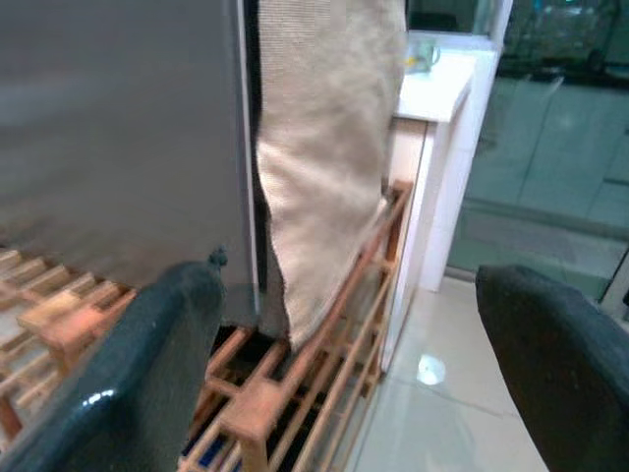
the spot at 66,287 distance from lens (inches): 17.3
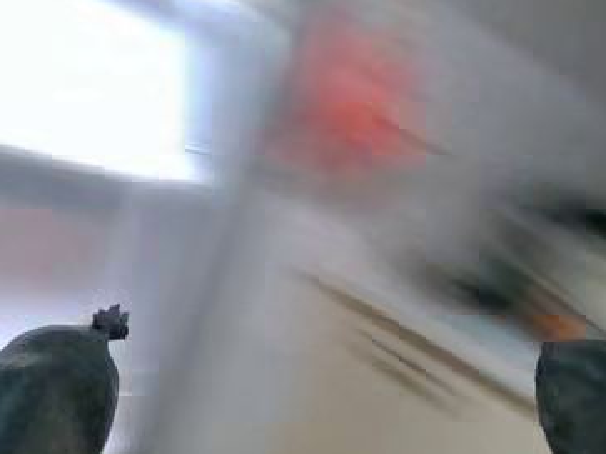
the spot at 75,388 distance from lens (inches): 3.1
